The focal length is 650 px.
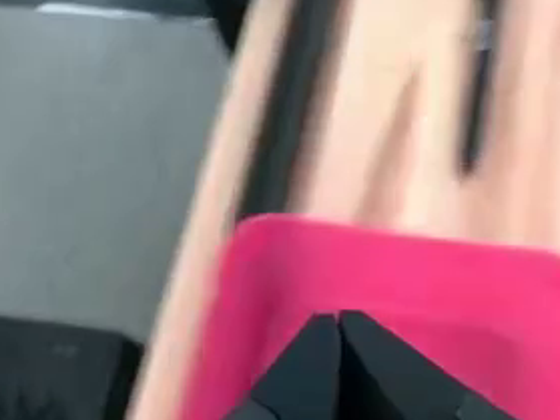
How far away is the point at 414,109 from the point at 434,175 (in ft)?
0.117

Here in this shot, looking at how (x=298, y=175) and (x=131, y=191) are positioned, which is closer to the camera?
(x=298, y=175)

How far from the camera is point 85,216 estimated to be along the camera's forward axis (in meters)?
1.278

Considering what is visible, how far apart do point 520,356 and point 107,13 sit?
1.421 meters

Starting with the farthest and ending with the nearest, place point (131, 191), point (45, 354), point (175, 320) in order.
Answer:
point (131, 191) > point (45, 354) > point (175, 320)

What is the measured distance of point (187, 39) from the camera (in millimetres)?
1424

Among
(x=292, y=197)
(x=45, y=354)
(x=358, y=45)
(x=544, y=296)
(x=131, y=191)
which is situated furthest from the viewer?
(x=131, y=191)

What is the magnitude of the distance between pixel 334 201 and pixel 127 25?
129.4 cm

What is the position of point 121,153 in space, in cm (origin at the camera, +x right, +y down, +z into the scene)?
(-32.4, -11.4, 132.7)

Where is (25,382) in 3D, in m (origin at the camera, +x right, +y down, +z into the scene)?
(-0.222, 0.150, 0.557)

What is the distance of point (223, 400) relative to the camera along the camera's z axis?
0.783 ft

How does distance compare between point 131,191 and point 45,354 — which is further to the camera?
point 131,191

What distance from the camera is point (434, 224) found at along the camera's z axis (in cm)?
28.3

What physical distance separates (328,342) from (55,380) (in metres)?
0.521

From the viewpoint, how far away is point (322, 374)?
0.260 ft

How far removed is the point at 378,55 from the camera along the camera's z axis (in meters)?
0.323

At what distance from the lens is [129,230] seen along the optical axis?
4.107ft

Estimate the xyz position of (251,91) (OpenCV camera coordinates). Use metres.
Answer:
(-0.014, -0.056, 0.312)

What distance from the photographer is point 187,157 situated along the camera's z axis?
1.301 metres

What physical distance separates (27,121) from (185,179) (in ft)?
1.304

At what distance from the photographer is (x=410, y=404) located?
71 mm

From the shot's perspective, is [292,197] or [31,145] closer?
[292,197]

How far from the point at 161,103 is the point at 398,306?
3.832 feet
